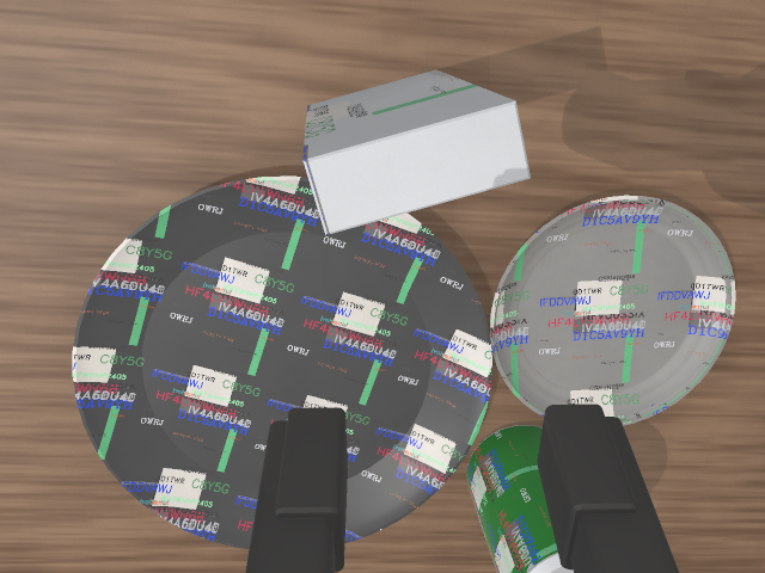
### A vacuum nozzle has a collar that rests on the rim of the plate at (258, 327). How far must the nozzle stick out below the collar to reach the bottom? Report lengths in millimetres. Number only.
15

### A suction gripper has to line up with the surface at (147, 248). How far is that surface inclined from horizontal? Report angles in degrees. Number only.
26

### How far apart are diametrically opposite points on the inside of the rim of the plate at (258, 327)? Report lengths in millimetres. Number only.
229

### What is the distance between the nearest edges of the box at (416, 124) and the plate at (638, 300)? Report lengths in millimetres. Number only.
78

